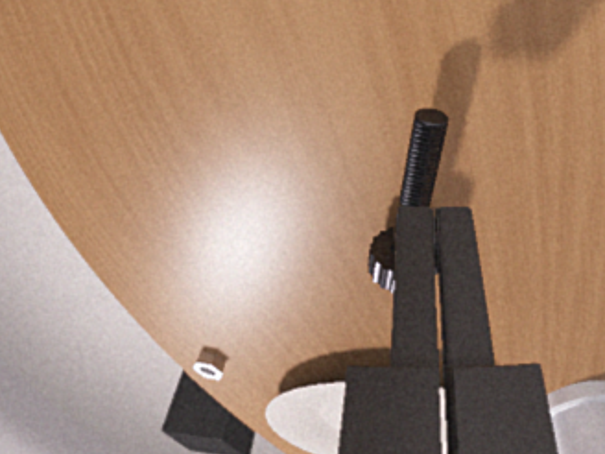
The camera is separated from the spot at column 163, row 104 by twenty-three centimetres.
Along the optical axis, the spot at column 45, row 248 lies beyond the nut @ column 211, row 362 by one hundred fifty-five centimetres.
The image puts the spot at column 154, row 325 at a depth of thirty-nine centimetres.
